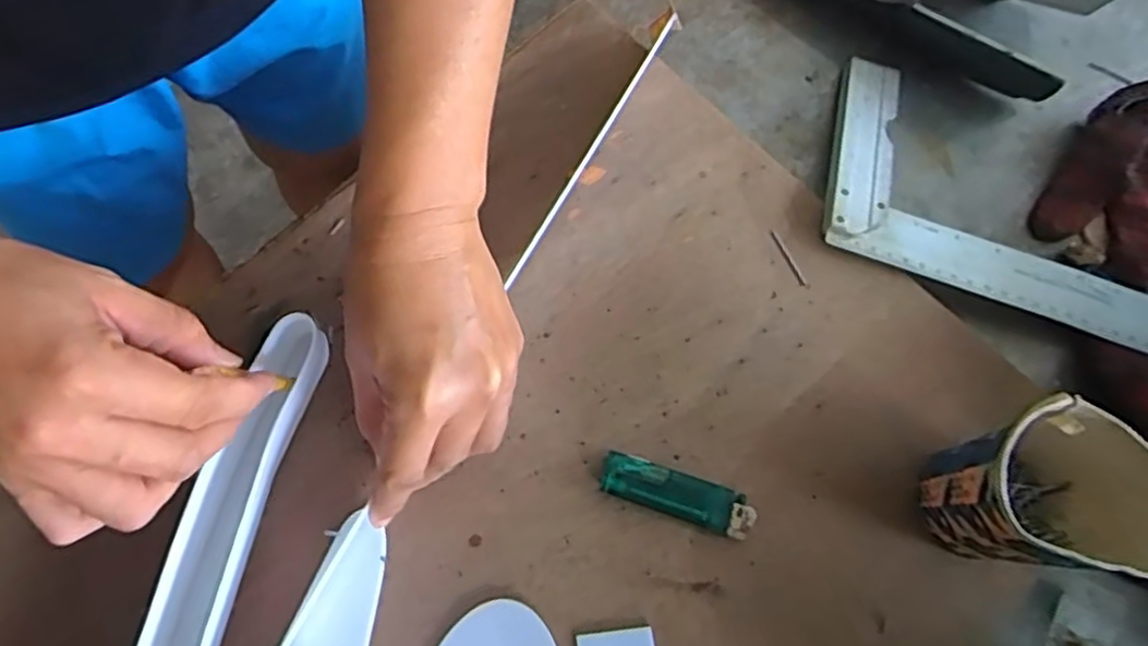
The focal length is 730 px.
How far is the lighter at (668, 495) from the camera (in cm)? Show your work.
Edges: (602, 466), (754, 523)
True size ≈ 8.7 cm
Size in pixels = √((754 - 602)² + (523 - 466)²) = 162 px
Depth = focal length · true size / size in pixels = 730 · 8.7 / 162 = 39.2 cm
